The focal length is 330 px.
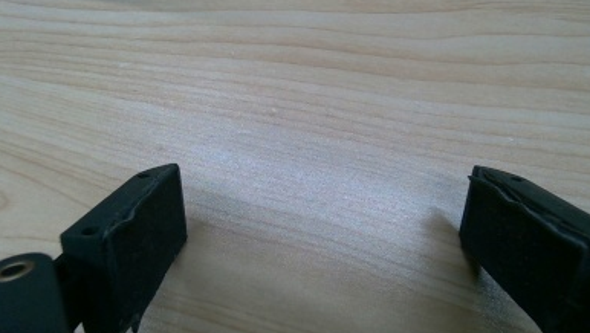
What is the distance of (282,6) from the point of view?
147 millimetres

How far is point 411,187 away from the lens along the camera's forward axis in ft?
0.351

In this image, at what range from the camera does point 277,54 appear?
0.440ft

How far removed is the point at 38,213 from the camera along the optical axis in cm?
10.3

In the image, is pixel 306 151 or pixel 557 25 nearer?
pixel 306 151

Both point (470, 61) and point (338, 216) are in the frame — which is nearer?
point (338, 216)

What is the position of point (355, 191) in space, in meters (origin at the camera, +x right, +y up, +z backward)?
(0.019, -0.008, -0.106)

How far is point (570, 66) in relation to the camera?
0.131m

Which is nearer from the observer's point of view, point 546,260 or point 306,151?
point 546,260

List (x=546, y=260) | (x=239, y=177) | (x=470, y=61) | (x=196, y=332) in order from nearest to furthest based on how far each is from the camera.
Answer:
(x=546, y=260) → (x=196, y=332) → (x=239, y=177) → (x=470, y=61)

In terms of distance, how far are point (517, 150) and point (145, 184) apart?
0.383ft

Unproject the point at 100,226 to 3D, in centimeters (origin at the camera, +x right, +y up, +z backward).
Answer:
(-3.5, -1.1, -6.0)

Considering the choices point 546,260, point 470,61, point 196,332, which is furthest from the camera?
point 470,61

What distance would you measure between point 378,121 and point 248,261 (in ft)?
0.215

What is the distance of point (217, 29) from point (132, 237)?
104mm

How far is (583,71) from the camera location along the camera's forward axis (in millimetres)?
130

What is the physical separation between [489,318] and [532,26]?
12.4cm

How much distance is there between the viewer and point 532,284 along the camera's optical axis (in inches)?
2.61

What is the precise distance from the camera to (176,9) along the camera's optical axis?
0.147 meters

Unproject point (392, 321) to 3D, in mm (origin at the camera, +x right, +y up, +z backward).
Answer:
(26, -42, -88)

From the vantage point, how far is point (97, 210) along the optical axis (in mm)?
65

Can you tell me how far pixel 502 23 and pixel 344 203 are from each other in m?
0.110

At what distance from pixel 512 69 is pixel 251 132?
0.344 feet
